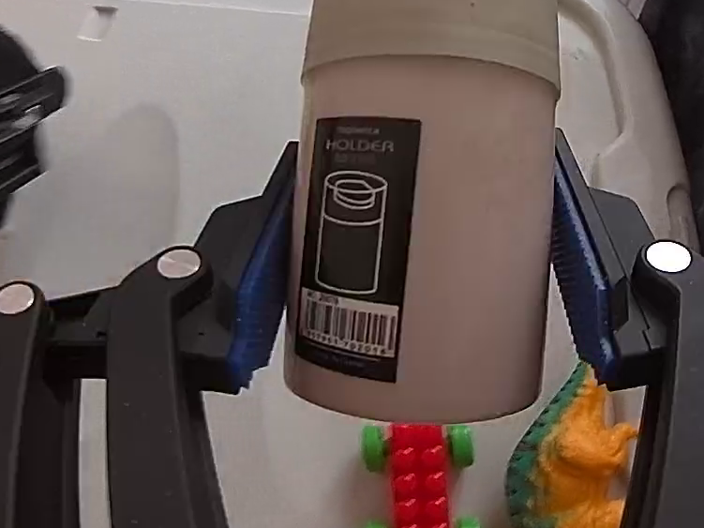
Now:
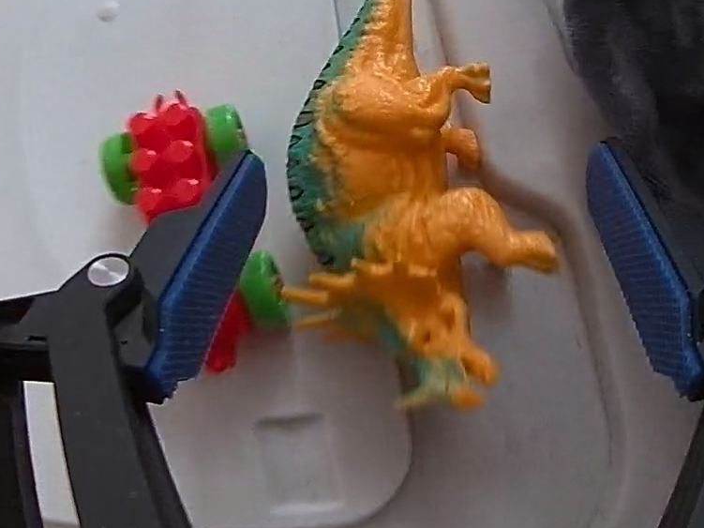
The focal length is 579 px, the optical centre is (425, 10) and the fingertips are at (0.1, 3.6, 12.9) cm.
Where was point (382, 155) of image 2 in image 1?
[578, 481]
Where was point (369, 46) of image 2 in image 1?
[579, 406]
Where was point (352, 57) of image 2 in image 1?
[566, 412]
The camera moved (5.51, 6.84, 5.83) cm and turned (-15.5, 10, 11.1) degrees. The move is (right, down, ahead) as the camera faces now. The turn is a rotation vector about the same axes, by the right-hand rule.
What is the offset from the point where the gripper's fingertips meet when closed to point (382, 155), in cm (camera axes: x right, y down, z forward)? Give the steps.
Match in image 1: (578, 481)
Lens distortion: too large to triangulate
Depth ≈ 11.8 cm
Right of the camera = (x - centre x) × depth / focal length = (382 - 425) × 11.8 / 579 = -0.9 cm
Down from the camera = (y - centre y) × depth / focal length = (155 - 10) × 11.8 / 579 = 3.0 cm
From the fingertips = (right, down, depth) - fingertips = (-0.9, 3.0, 11.8) - (0.1, 3.6, 12.9) = (-1.0, -0.6, -1.1) cm
Between the fingers? yes
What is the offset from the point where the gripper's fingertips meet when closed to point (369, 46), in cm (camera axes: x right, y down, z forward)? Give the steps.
Match in image 1: (579, 406)
Lens distortion: too large to triangulate
Depth ≈ 13.7 cm
Right of the camera = (x - centre x) × depth / focal length = (369 - 425) × 13.7 / 579 = -1.3 cm
Down from the camera = (y - centre y) × depth / focal length = (46 - 10) × 13.7 / 579 = 0.9 cm
From the fingertips = (right, down, depth) - fingertips = (-1.3, 0.9, 13.7) - (0.1, 3.6, 12.9) = (-1.4, -2.7, 0.8) cm
Between the fingers? no
